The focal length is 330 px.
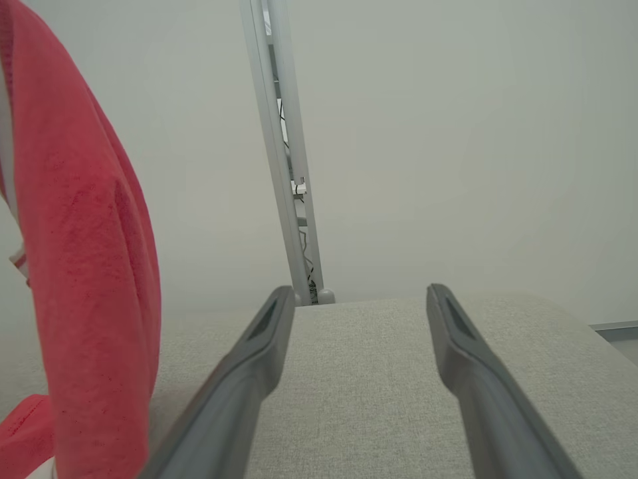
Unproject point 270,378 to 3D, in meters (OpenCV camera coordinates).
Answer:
(-0.012, 0.035, 0.081)

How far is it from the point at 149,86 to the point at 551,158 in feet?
2.543

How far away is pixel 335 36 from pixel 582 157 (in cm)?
53.2

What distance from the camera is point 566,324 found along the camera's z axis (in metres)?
0.350

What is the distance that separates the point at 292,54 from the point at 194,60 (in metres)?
0.172

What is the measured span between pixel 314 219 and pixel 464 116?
357 millimetres

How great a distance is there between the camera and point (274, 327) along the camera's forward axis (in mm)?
86

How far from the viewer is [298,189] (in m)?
0.692

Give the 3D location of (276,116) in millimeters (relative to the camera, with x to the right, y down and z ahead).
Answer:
(-78, -229, 648)

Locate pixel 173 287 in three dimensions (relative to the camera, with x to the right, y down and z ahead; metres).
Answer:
(-0.323, 0.109, 0.767)

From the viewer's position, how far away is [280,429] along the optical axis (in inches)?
9.87

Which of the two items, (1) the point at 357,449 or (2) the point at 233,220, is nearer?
(1) the point at 357,449

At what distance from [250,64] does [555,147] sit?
601mm

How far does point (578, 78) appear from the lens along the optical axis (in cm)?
57.0

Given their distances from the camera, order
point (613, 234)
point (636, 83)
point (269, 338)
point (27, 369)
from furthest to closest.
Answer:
1. point (613, 234)
2. point (636, 83)
3. point (27, 369)
4. point (269, 338)

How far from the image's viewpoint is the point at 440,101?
608 millimetres

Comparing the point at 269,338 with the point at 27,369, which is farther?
the point at 27,369

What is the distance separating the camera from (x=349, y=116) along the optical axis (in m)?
0.635

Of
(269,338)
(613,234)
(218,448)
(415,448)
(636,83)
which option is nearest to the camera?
(218,448)

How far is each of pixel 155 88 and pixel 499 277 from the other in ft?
2.602

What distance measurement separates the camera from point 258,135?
0.655 m

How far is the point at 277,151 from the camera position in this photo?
2.181ft
